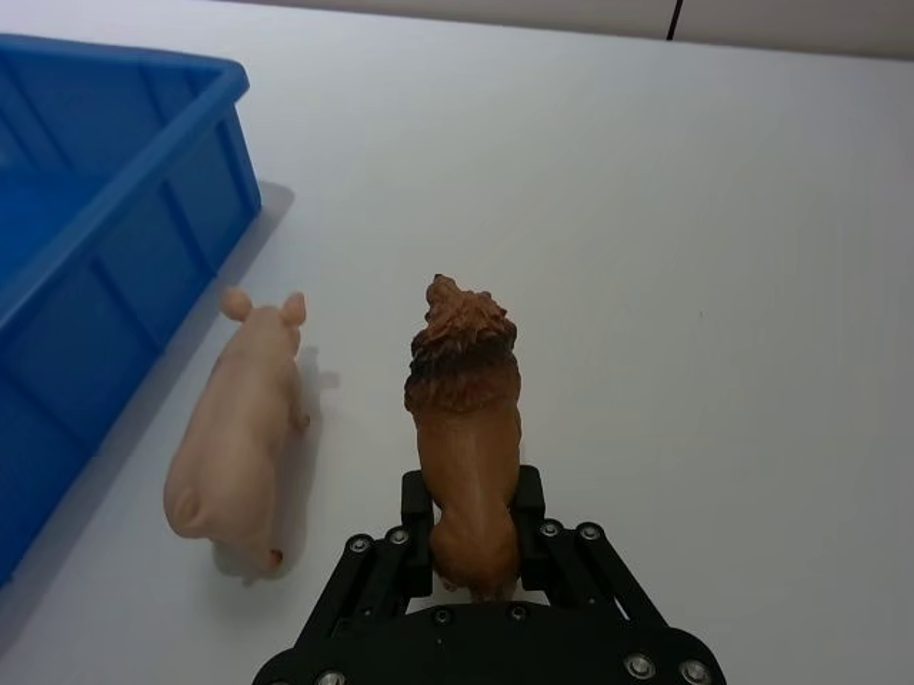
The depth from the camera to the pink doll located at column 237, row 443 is 15.9 cm.
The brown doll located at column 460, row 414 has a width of 2.9 cm.
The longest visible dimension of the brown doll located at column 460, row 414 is 8.0 cm.
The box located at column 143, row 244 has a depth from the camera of 21.3 cm.
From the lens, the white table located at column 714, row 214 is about 29.7 cm away.
